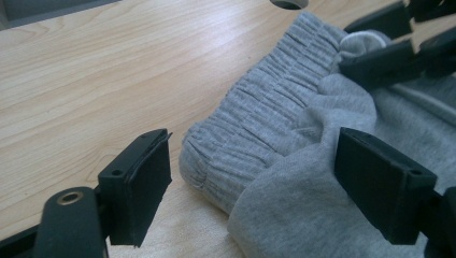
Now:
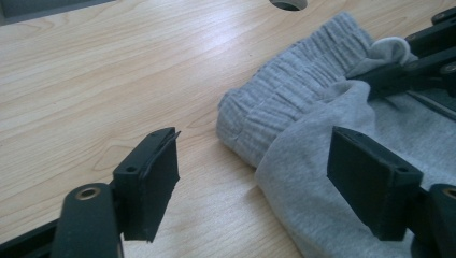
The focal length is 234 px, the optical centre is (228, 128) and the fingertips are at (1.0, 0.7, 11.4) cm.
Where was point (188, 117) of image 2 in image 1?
[185, 124]
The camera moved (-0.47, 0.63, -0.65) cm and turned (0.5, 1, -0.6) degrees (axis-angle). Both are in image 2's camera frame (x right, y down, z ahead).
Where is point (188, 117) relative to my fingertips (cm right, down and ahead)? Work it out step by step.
Match in image 1: (185, 124)
Lens distortion: small
Without the rotation = (185, 124) rotated by (-0.5, -1, 0.6) degrees = (181, 126)
Shift in y = 126 - 117 = 9 px, too small to triangulate
Depth ≈ 18.0 cm
Right of the camera = (x - centre x) · depth / focal length = (188 - 228) · 18.0 / 234 = -3.1 cm
Down from the camera = (y - centre y) · depth / focal length = (117 - 128) · 18.0 / 234 = -0.8 cm
From the fingertips = (right, down, depth) - fingertips = (-3.1, -0.8, 18.0) - (1.0, 0.7, 11.4) = (-4.1, -1.5, 6.6) cm
Is that point where the fingertips would close? no
